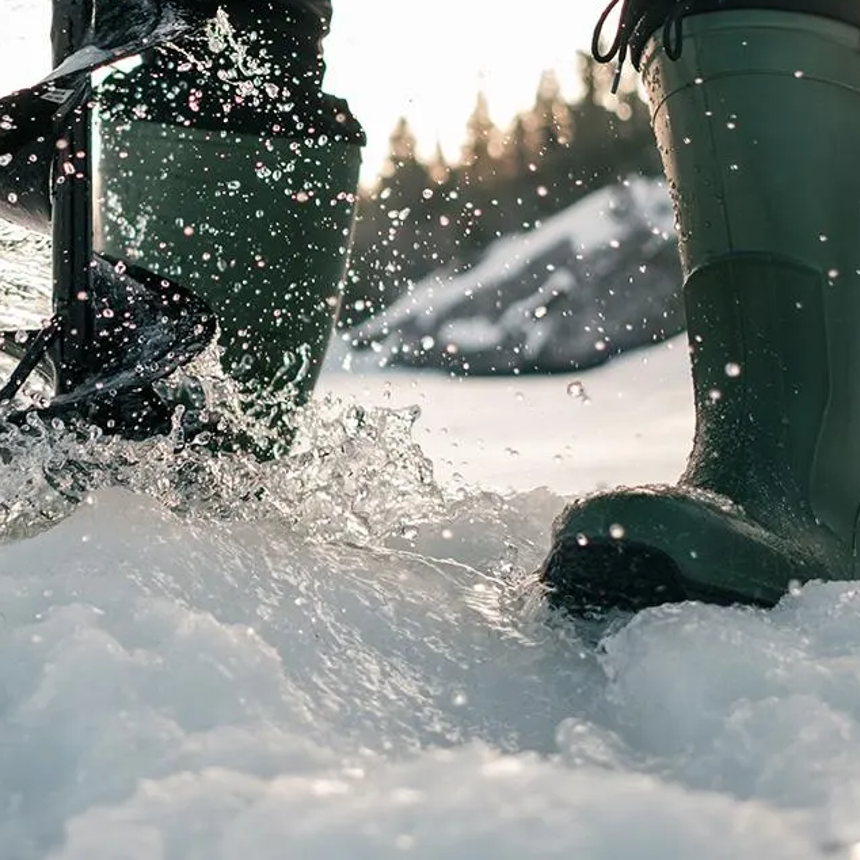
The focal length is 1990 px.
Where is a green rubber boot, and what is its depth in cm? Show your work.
Location: (769, 320)
Endpoints: (725, 601), (814, 19)
Size in the image = sqrt((814 - 725)^2 + (601 - 19)^2) = 589 px
Physical size: about 36.7 cm
Distance = focal length * physical size / size in the image = 1990 * 36.7 / 589 = 124.0 cm
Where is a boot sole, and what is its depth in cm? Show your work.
Location: (621, 579)
Endpoints: (543, 569), (768, 604)
Size in the image = sqrt((768 - 543)^2 + (604 - 569)^2) = 228 px
Physical size: about 12.9 cm
Distance = focal length * physical size / size in the image = 1990 * 12.9 / 228 = 112.6 cm
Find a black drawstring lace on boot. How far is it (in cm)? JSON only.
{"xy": [657, 6], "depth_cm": 129.0}
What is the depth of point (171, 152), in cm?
149.2
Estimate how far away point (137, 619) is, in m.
0.986
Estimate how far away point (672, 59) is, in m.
1.283
